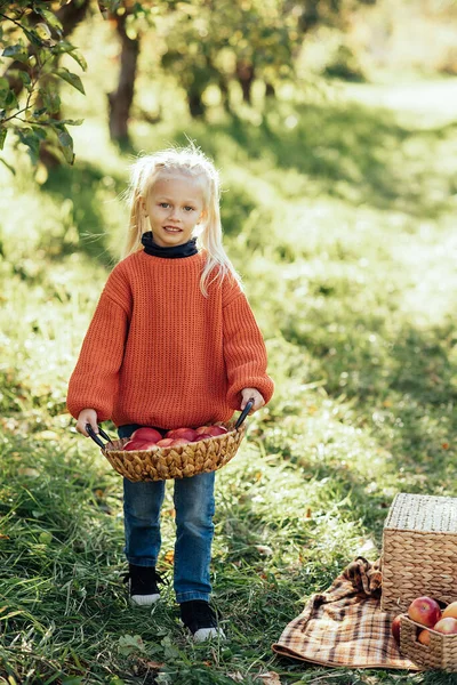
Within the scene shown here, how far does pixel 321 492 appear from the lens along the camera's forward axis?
4.70 metres

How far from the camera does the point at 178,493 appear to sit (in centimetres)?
348

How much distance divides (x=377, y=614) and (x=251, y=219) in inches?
236

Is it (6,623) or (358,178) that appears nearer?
(6,623)

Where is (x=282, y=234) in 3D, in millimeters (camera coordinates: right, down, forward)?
(506, -1007, 9188)

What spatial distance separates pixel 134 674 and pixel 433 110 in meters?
24.3

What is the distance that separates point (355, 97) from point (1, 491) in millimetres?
23808

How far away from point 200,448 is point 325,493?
5.62ft

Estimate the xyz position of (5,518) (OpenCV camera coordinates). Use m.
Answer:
(-0.89, 0.70, 3.91)

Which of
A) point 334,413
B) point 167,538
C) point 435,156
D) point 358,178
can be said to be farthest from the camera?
point 435,156

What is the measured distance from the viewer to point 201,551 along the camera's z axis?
3.48 meters

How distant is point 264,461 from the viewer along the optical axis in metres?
5.00

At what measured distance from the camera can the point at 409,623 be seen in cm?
329

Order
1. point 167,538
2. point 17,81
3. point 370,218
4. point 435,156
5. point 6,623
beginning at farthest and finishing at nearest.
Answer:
point 435,156 → point 370,218 → point 17,81 → point 167,538 → point 6,623

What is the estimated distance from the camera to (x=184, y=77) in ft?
56.7

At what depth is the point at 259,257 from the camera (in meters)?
8.49

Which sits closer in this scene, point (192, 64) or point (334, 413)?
point (334, 413)

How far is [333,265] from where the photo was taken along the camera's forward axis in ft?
28.2

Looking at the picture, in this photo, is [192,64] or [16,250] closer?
[16,250]

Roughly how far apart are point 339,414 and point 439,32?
55982 mm

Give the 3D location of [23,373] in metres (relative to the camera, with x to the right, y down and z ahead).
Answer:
(-1.18, 0.18, 5.68)

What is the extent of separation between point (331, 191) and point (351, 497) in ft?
25.9

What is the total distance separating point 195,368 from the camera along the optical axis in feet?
11.4
